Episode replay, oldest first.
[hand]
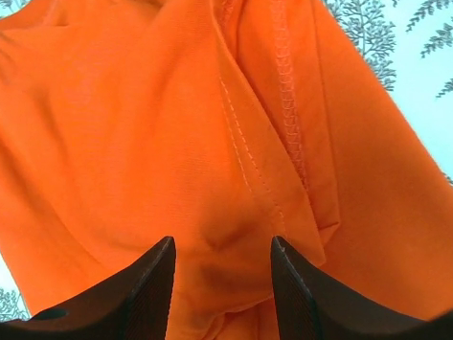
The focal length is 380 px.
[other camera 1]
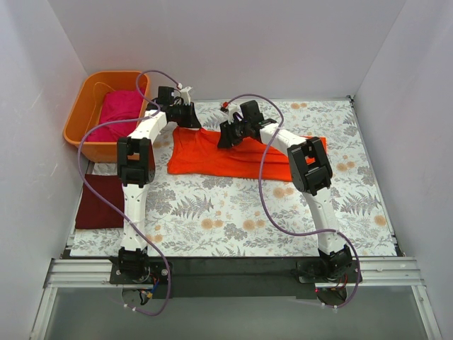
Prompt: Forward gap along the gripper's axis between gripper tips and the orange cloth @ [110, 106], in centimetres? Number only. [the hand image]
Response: 7.6

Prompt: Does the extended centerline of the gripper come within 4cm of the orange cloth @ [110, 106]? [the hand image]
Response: No.

